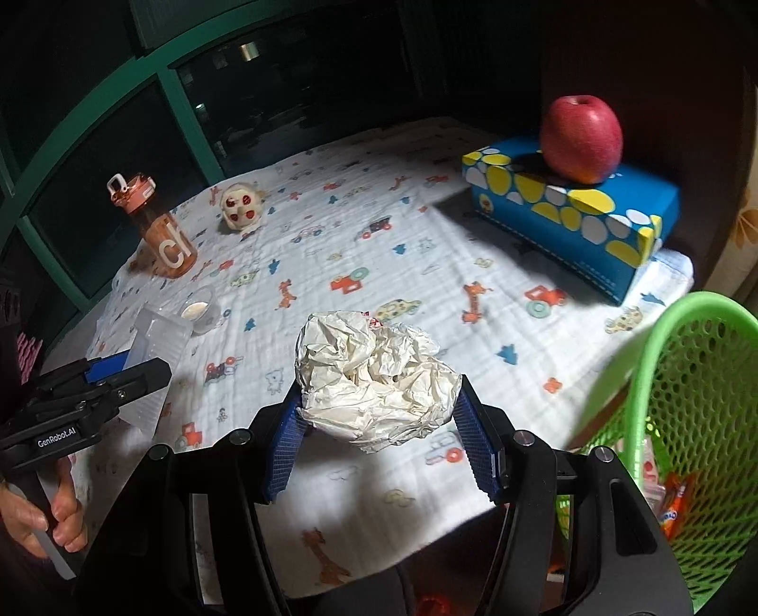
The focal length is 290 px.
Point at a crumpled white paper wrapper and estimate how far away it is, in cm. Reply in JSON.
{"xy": [374, 379], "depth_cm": 9.4}
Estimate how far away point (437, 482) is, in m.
0.16
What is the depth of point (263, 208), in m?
0.53
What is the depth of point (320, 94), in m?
0.57
